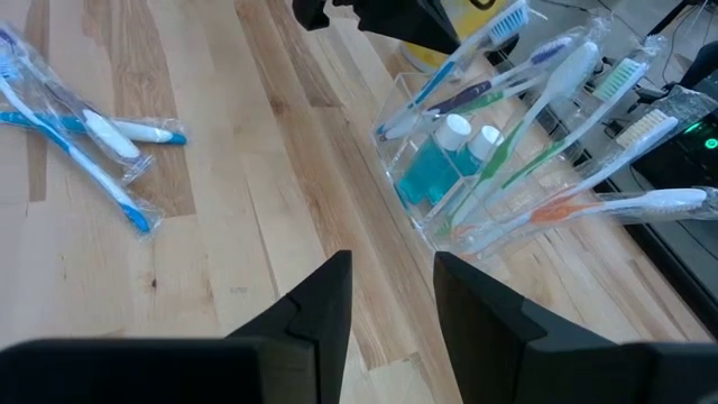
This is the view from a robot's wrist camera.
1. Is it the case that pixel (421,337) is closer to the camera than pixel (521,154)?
yes
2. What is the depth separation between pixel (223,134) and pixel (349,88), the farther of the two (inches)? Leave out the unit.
4.1
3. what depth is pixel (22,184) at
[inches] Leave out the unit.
9.6
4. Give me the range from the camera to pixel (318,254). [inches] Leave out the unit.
11.5
